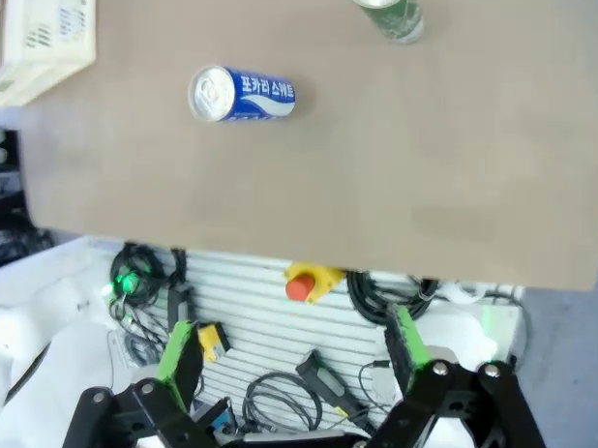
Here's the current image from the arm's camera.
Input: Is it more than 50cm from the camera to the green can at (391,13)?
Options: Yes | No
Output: No
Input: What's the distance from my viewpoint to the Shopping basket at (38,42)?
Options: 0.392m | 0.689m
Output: 0.392m
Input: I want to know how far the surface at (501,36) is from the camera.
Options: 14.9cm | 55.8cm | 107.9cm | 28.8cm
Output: 28.8cm
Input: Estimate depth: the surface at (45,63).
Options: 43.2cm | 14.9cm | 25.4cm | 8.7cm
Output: 43.2cm
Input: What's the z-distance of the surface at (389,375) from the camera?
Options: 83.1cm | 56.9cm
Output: 56.9cm
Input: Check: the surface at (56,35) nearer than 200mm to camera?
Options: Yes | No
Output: No
